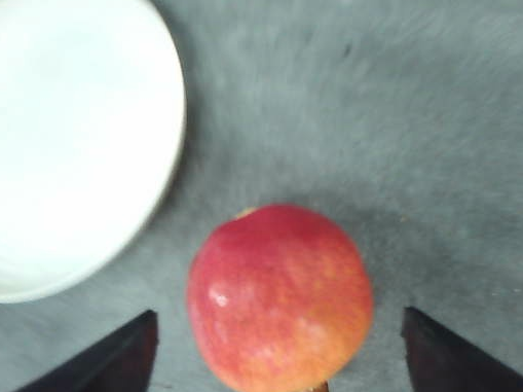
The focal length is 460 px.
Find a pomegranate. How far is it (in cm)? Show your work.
Pixel: (281, 296)
Opposite edges: (234, 389), (321, 215)
Apparent size = √((321 − 234)² + (389 − 215)²) = 195 px
Real size ≈ 7.5 cm
Depth = focal length × real size / apparent size = 460 × 7.5 / 195 = 17.7 cm
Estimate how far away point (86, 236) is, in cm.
26.5
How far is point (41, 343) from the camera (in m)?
0.27
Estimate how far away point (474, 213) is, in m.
0.22
